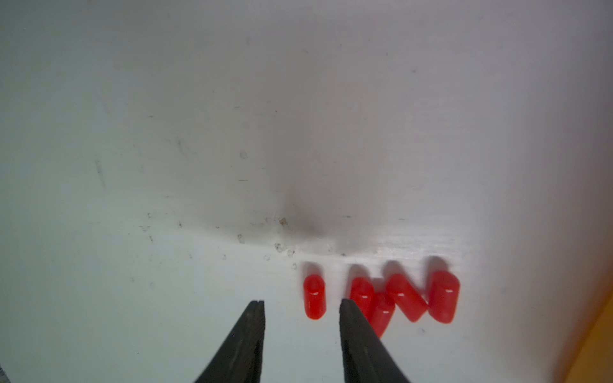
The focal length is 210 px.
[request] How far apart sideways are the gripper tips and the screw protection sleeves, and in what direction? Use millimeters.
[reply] 6 millimeters to the right
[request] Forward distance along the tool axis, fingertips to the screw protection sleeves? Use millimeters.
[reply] 14 millimeters
